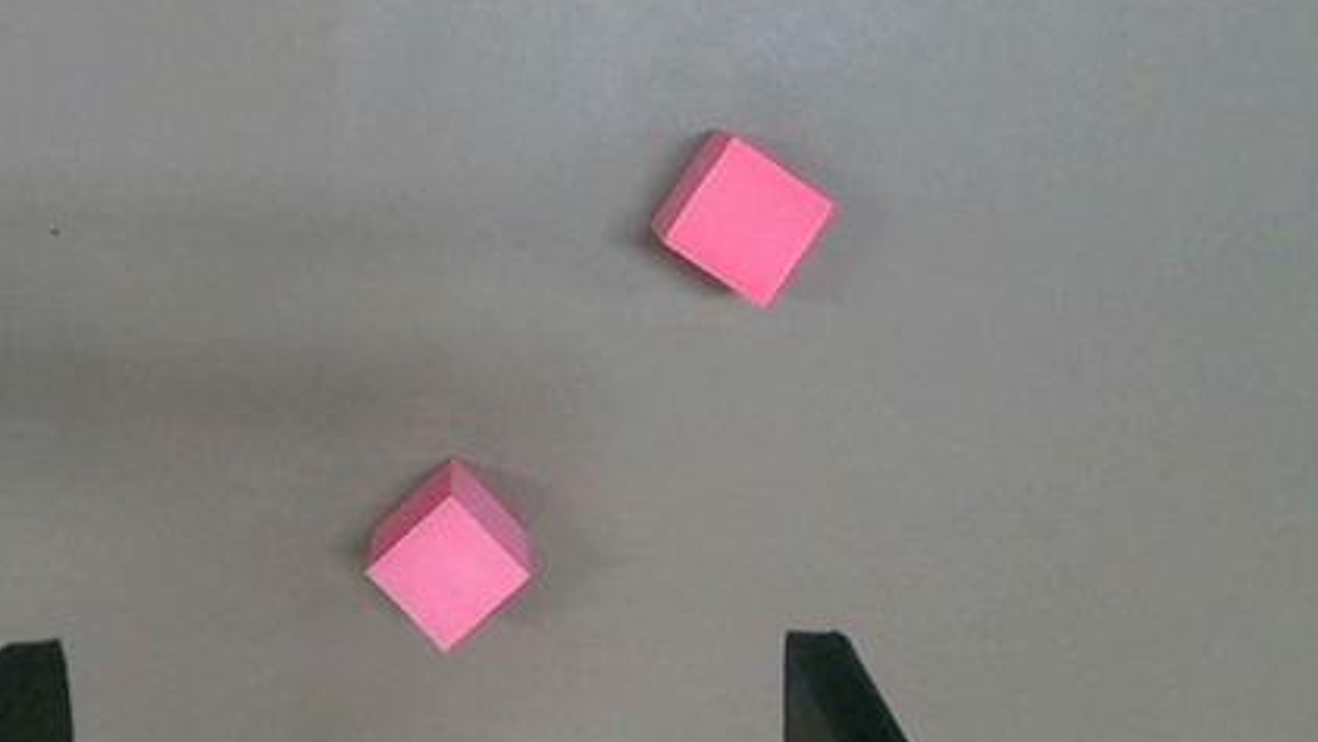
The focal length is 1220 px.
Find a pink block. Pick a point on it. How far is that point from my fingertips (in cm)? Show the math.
Where the fingertips would meet: at (428, 658), depth ≈ 16.4 cm
Pink block: at (449, 555), depth ≈ 60.1 cm
Ahead = object depth − fingertip depth = 60.1 − 16.4 = 43.7 cm
Right of the fingertips ≈ -1.8 cm
Down from the fingertips ≈ 10.8 cm
Total distance = √(ahead² + right² + down²) = √(43.7² + (-1.8)² + 10.8²) = 45.1 cm
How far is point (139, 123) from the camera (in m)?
0.64
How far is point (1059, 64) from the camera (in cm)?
63.4
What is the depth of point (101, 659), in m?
0.67
